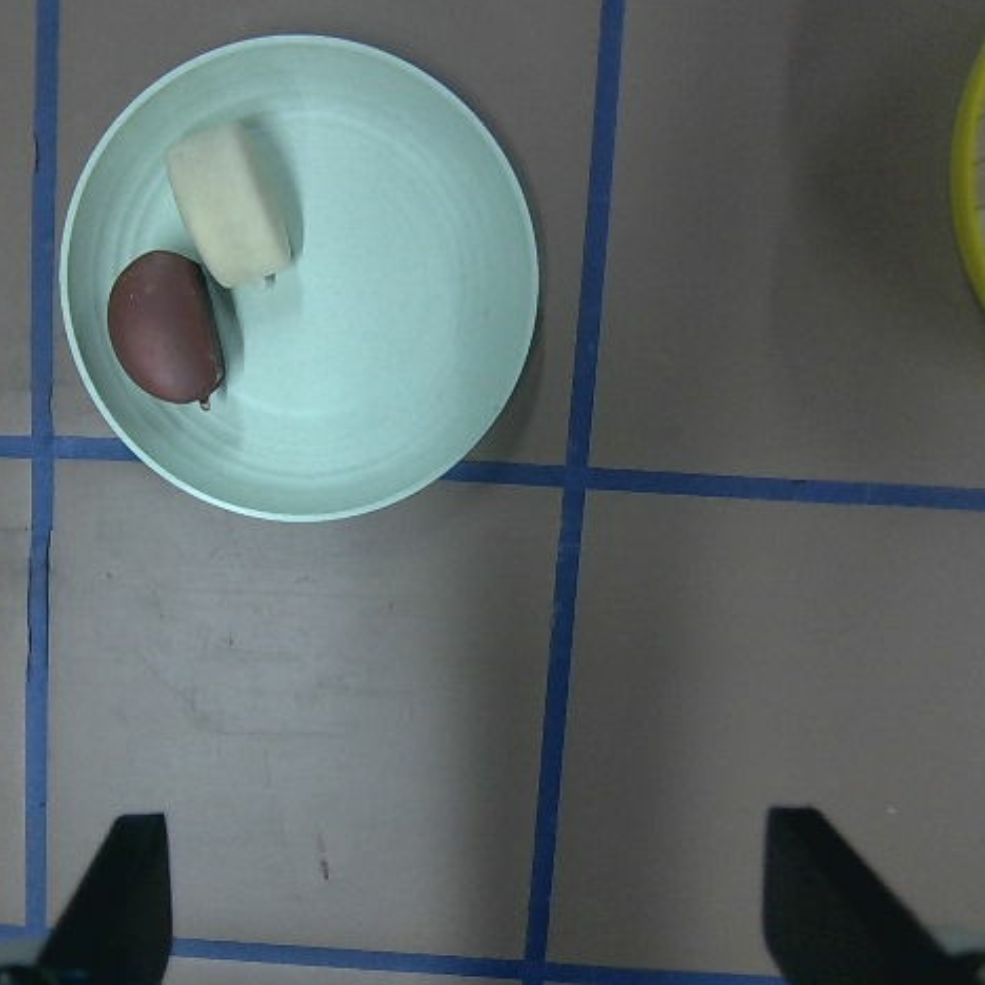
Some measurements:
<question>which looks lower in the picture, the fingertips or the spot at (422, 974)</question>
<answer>The spot at (422, 974)</answer>
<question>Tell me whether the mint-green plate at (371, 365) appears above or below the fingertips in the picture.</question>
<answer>Above</answer>
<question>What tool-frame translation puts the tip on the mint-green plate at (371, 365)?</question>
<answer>Left by 1.8 centimetres, up by 8.1 centimetres, forward by 28.1 centimetres</answer>
